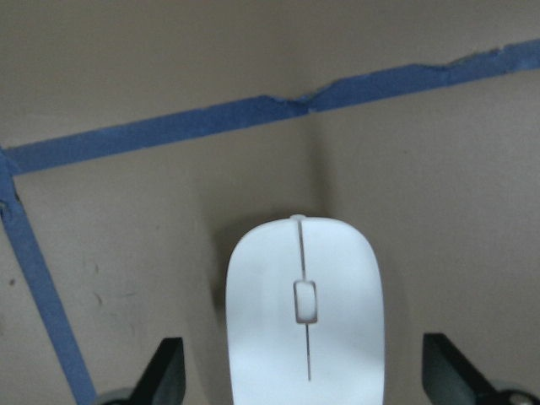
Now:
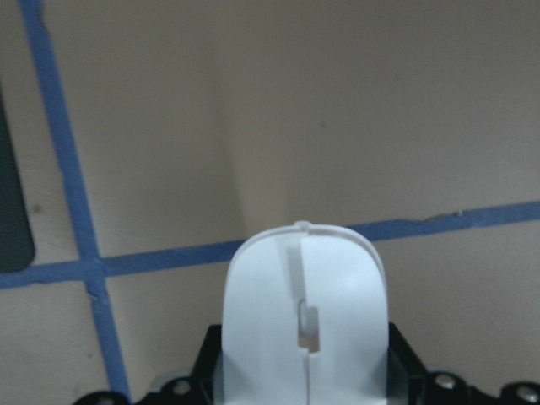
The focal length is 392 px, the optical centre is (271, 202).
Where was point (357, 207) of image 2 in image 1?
[351, 50]
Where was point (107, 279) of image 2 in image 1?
[17, 178]
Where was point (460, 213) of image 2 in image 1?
[501, 49]
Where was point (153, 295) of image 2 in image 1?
[81, 197]
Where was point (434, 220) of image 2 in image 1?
[463, 63]
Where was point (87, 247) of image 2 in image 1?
out of view
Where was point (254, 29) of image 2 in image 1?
out of view
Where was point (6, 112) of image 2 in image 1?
out of view
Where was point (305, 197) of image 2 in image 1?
[275, 37]
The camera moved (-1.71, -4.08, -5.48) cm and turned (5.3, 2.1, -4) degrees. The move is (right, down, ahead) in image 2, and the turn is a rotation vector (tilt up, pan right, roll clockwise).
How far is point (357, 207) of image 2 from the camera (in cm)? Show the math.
Match in image 1: (351, 50)
Lens distortion: small
Without the rotation = (351, 50) rotated by (-5.3, -2.1, 4) degrees = (343, 96)
Disparity in y = 96 - 207 = -111 px
Pixels from centre = 96 - 202 = -106 px
Depth = (focal length · move down - pixels from centre · move ahead) / disparity = (392 · (-4.08) - (-106) · (-5.48)) / (-111) = (-1599.36 - 580.88) / (-111) = -2180.24 / (-111) = 19.6 cm
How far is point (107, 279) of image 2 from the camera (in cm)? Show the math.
Match in image 1: (17, 178)
Lens distortion: small
Without the rotation = (17, 178) rotated by (-5.3, -2.1, 4) degrees = (-2, 196)
Disparity in x = -2 - 107 = -109 px
Pixels from centre = -2 - 271 = -273 px
Depth = (focal length · move right - pixels from centre · move ahead) / disparity = (392 · (-1.71) - (-273) · (-5.48)) / (-109) = (-670.32 - 1496.04) / (-109) = -2166.36 / (-109) = 19.9 cm
